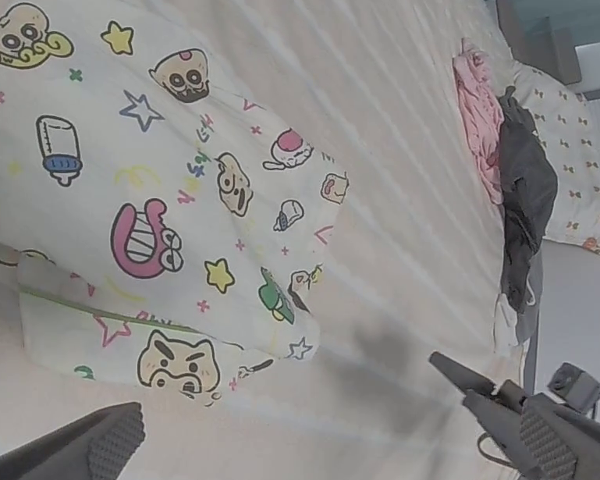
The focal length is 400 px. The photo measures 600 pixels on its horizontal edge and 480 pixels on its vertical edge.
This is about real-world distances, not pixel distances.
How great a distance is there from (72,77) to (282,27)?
0.249 metres

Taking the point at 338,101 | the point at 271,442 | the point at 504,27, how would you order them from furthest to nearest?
1. the point at 504,27
2. the point at 338,101
3. the point at 271,442

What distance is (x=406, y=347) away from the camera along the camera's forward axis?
533 millimetres

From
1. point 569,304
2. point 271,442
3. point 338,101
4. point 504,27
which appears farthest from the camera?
point 504,27

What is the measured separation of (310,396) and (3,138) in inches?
12.87

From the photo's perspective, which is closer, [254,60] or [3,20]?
[3,20]

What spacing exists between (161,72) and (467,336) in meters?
0.686

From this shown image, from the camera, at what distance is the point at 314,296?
39.4cm

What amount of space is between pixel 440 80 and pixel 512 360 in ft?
2.355

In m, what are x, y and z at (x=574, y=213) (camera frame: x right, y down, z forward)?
(0.842, -0.072, 1.080)

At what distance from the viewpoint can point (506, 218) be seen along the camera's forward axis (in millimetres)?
978

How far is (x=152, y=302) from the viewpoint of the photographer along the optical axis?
22.6cm

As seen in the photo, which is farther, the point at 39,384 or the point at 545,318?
the point at 545,318

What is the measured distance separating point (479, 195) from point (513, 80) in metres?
0.680

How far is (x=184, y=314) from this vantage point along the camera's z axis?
0.779 ft

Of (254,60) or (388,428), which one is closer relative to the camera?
(254,60)

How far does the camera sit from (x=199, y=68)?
25.8 centimetres

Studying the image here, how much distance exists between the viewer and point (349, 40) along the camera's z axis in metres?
0.476

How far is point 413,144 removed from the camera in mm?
592

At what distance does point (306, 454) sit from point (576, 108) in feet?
4.969

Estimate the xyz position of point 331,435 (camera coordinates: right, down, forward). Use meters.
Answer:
(0.030, 0.204, 0.401)

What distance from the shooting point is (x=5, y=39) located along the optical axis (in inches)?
7.00

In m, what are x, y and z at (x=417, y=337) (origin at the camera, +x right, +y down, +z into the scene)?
(0.167, 0.142, 0.561)
